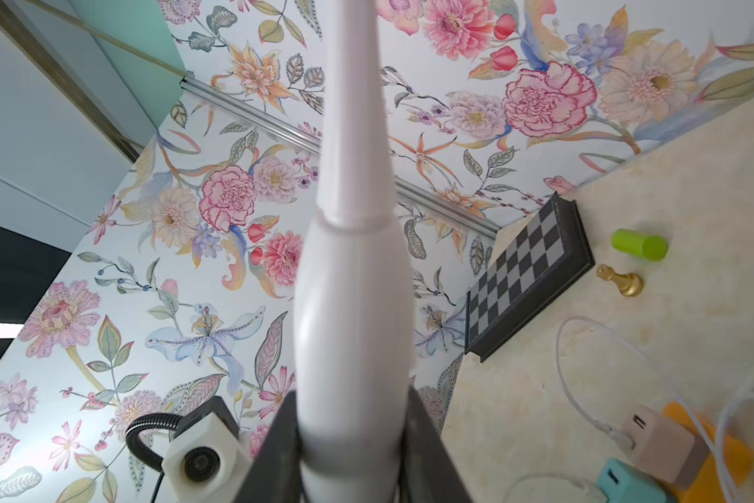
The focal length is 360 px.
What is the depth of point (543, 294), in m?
0.600
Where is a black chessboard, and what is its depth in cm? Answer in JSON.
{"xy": [542, 263], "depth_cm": 60.3}
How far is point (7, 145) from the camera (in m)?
1.723
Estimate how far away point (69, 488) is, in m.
0.728
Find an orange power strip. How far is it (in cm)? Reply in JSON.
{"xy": [700, 501], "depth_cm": 28.4}
